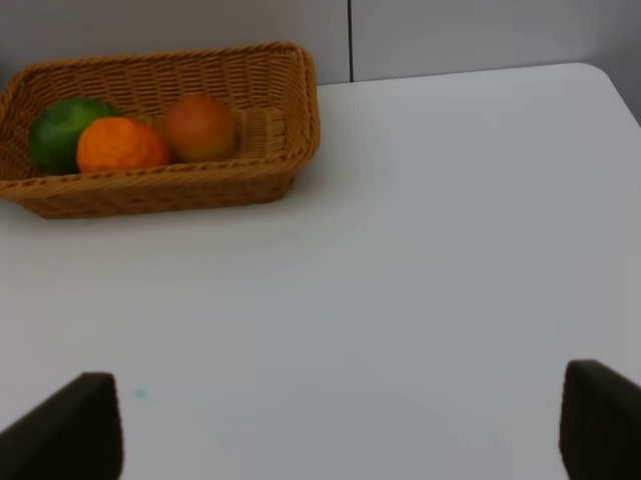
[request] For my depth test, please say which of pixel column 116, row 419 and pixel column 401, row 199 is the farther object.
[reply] Pixel column 401, row 199.
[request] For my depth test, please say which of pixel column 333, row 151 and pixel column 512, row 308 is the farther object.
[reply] Pixel column 333, row 151.
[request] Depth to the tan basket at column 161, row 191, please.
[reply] 0.505 m.
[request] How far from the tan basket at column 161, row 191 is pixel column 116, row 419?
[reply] 0.405 m.
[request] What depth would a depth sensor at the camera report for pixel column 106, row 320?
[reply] 0.467 m.
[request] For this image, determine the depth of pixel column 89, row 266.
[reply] 0.505 m.
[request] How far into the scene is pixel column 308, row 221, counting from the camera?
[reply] 0.524 m.
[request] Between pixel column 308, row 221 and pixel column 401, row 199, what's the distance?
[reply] 0.084 m.
